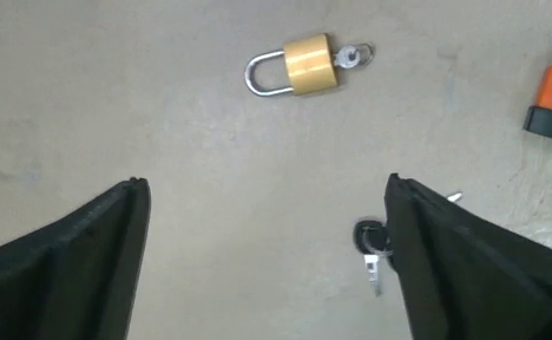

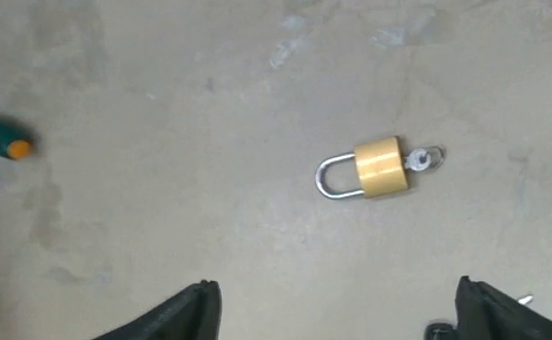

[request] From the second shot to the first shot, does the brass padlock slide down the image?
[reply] No.
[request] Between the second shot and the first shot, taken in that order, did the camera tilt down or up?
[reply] Down.
